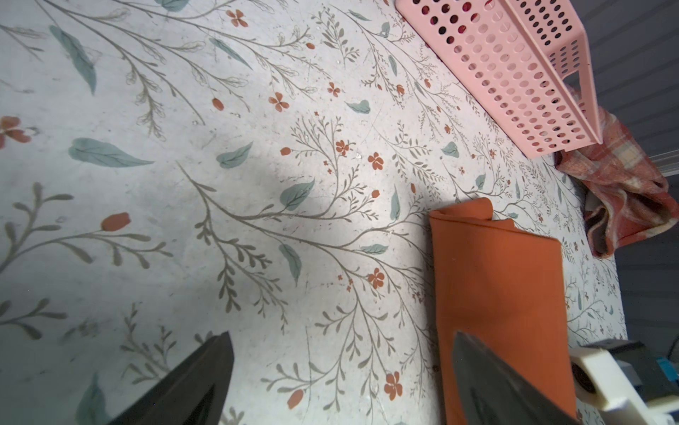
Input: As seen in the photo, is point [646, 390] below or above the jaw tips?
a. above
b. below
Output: b.
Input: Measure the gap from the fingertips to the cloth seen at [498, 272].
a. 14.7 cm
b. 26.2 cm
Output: a.
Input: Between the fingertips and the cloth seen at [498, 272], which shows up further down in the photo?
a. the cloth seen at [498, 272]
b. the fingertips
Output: b.
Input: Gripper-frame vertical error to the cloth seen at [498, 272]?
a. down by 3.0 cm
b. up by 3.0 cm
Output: a.
